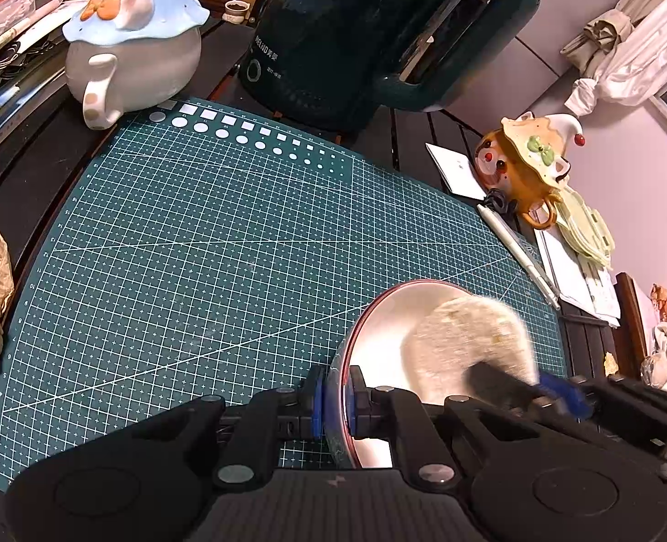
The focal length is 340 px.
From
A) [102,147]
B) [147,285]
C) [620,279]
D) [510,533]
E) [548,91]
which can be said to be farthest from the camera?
[548,91]

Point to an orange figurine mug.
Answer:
[529, 168]

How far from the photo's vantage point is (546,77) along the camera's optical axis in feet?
4.11

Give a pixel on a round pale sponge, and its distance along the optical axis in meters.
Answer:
(469,337), 0.145 meters

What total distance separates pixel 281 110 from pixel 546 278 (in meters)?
0.32

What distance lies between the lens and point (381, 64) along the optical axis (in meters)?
0.23

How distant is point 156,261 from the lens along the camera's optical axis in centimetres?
16.7

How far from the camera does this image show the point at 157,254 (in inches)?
6.66

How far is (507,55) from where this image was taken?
1.24 metres

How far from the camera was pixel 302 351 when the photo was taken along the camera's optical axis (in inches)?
7.12

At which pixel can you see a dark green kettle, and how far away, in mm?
(364, 45), 219 mm

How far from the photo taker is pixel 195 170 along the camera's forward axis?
20.5 centimetres

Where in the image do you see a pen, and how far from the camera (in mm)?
(520, 255), 317 mm

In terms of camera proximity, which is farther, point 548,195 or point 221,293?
point 548,195

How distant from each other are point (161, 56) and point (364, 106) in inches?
6.90

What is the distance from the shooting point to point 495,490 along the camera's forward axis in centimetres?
4.9

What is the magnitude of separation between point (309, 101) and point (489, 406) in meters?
0.26

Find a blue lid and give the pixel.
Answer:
[136, 23]

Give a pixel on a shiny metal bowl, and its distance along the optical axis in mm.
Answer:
(392, 332), 149 mm

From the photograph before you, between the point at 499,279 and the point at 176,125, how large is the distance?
30.4cm

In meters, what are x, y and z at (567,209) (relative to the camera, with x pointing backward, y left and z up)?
(-0.390, -0.327, 0.093)

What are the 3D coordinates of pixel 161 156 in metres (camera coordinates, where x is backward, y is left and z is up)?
(-0.198, 0.115, 0.079)

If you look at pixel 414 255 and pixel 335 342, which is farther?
pixel 414 255
